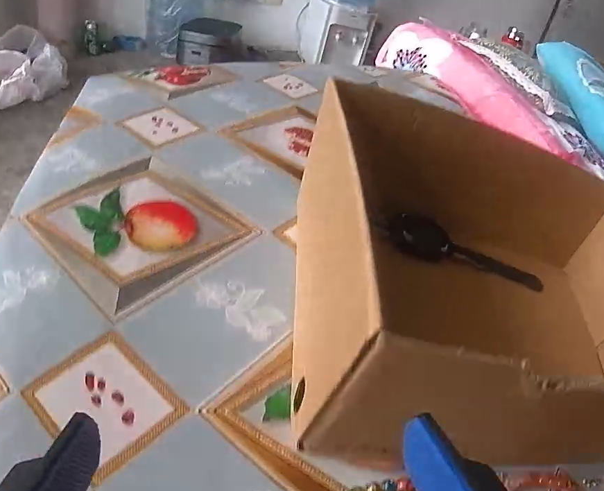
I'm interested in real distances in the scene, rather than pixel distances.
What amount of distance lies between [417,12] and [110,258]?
2287 millimetres

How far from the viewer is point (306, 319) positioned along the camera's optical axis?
0.733 feet

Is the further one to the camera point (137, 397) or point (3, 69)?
point (3, 69)

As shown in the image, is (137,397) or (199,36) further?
(199,36)

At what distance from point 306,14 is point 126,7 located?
868 mm

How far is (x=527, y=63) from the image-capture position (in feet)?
2.467

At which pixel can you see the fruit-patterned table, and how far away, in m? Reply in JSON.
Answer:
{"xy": [177, 342], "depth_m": 0.223}

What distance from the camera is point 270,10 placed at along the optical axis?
1.909m

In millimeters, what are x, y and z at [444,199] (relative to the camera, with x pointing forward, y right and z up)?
(355, 124, 42)

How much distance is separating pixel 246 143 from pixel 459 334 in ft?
0.817

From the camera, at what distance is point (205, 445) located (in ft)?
0.610

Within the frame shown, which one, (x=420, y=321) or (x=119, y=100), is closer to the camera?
(x=420, y=321)

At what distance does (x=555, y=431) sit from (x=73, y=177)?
0.369m

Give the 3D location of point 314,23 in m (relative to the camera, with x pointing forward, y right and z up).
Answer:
(1.895, 0.091, 1.092)

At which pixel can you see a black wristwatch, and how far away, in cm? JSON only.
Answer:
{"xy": [420, 238], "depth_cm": 32.4}

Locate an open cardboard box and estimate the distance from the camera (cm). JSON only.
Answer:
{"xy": [455, 412], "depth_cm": 15.6}

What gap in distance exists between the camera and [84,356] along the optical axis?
20.1cm

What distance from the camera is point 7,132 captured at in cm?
111.7

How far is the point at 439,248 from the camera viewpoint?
0.324m

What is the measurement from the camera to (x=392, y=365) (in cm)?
12.9
